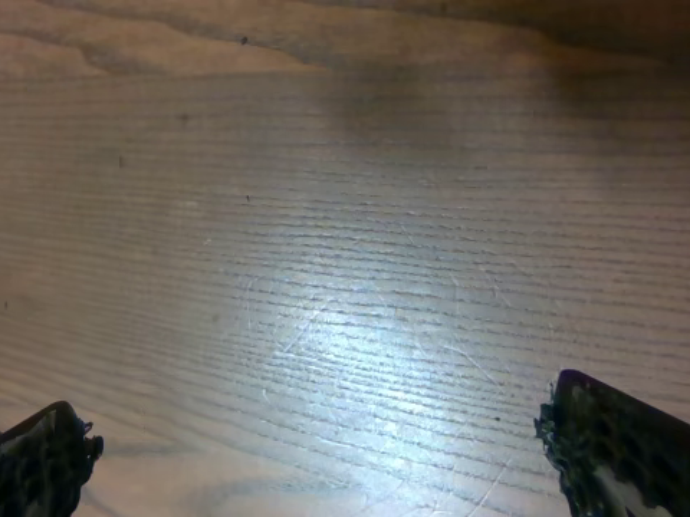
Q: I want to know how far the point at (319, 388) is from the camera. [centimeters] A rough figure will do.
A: Roughly 20cm.
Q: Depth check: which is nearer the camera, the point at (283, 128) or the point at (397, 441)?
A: The point at (283, 128).
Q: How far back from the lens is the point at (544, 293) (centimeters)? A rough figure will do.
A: Roughly 17cm.
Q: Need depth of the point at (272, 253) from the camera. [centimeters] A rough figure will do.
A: Roughly 19cm.
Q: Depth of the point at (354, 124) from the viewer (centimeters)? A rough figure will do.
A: Roughly 17cm.
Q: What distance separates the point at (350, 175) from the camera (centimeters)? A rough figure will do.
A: Roughly 17cm.
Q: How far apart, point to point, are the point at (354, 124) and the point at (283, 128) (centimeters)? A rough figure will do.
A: Roughly 3cm.
